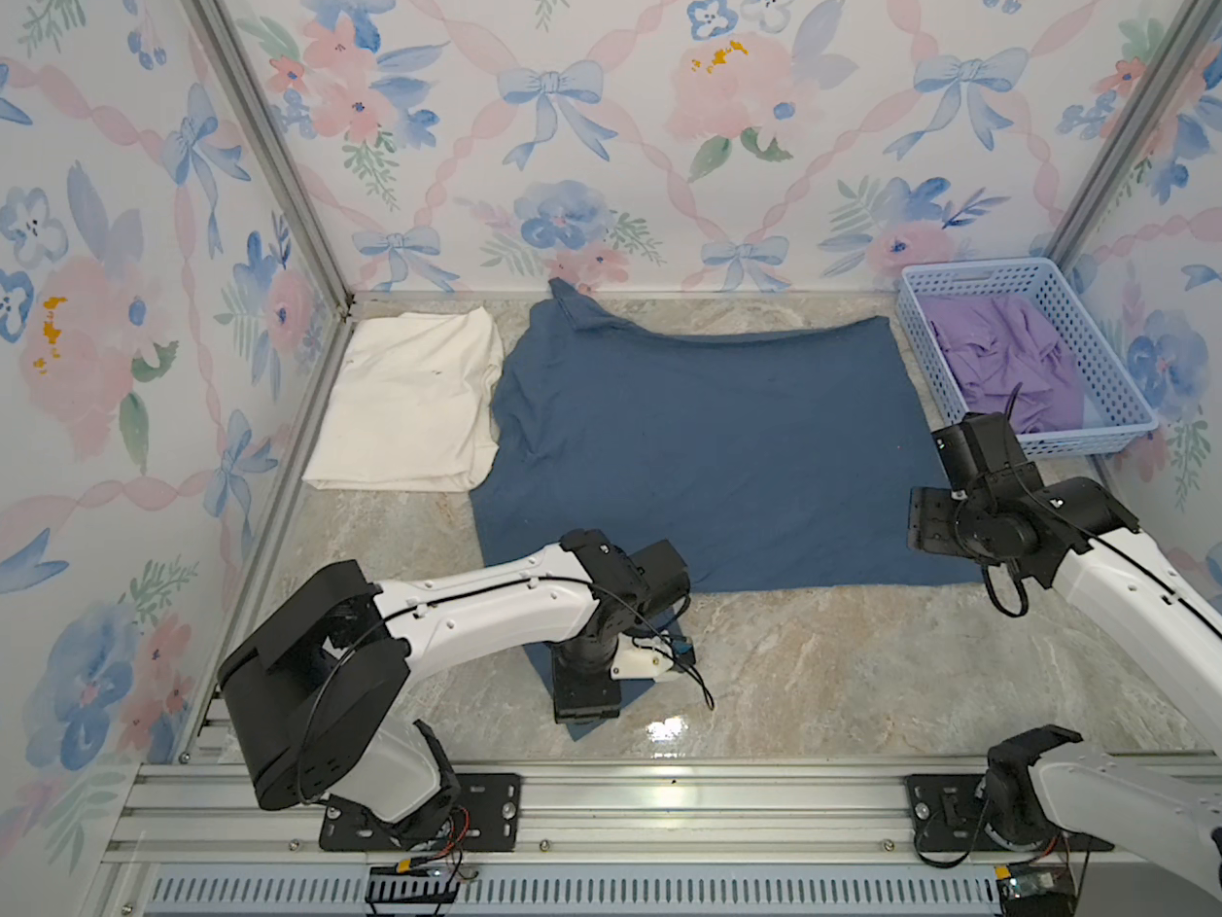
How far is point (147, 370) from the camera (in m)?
0.79
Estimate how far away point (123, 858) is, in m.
0.74
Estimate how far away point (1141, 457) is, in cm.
101.1
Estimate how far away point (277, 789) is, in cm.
42.3
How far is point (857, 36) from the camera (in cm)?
93.2
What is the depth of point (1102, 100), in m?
0.99
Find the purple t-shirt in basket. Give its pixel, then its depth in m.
(995, 348), 1.131 m
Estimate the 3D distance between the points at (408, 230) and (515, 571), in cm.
77.6
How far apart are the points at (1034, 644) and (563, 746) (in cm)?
56.9
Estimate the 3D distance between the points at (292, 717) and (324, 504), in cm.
59.3
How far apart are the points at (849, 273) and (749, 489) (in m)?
0.46
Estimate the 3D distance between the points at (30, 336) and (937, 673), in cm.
97.7
